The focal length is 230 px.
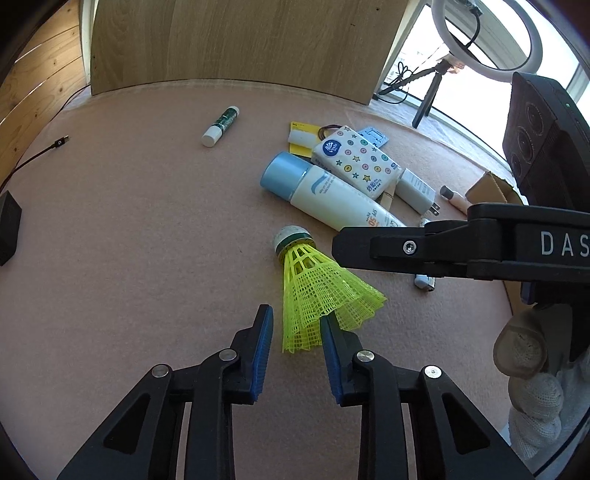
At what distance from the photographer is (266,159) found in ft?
0.680

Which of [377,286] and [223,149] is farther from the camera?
[223,149]

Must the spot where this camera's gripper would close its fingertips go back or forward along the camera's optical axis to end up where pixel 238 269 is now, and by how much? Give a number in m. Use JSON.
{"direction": "forward", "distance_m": 0.019}

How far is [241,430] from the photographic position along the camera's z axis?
10.1 centimetres

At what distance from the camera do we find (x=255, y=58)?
0.268m

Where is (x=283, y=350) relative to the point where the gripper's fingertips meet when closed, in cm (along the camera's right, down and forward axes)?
(-0.8, 2.7, 0.1)

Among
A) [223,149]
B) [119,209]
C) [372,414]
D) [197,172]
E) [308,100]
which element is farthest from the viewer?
[308,100]

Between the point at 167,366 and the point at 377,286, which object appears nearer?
the point at 167,366

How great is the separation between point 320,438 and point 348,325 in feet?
0.262

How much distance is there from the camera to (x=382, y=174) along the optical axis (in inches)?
7.52

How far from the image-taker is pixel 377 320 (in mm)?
158

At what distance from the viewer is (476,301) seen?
19.7cm

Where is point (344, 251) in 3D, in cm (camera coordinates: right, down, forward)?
(2.2, 0.0, 10.1)

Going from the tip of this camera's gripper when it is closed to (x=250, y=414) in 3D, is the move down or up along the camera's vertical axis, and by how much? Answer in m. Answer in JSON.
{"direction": "down", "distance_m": 0.062}

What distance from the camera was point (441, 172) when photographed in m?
0.310

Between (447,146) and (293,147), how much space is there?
407 mm

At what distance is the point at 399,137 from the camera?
0.320m

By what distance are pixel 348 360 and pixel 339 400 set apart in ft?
0.053

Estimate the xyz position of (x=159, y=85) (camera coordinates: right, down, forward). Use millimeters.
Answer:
(-229, -276, 250)

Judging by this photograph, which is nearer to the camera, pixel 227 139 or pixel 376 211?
pixel 376 211

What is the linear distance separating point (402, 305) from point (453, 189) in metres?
0.252

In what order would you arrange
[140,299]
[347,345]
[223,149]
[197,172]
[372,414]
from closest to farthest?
[372,414] → [347,345] → [140,299] → [197,172] → [223,149]

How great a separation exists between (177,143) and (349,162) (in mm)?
173

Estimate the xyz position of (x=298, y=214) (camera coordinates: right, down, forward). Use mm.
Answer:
(2, -30, 184)

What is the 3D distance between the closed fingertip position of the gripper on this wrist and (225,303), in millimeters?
45

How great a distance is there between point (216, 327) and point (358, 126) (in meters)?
0.318

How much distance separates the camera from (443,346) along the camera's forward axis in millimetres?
160
